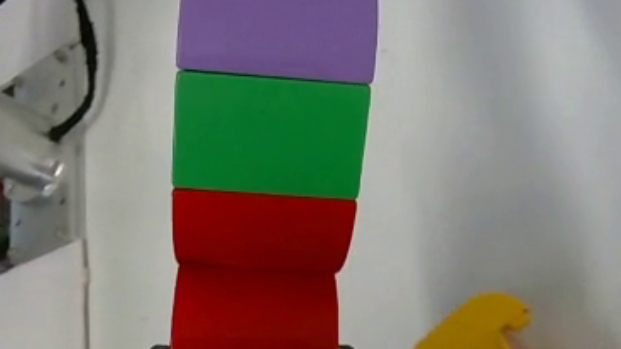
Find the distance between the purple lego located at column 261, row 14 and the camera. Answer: 4.1 inches.
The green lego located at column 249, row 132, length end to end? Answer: 1.2 inches.
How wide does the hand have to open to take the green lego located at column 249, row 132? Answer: 0.7 inches.
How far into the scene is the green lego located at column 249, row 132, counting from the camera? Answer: 4.3 inches.
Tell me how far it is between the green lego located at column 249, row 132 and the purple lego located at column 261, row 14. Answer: 0.7 inches.
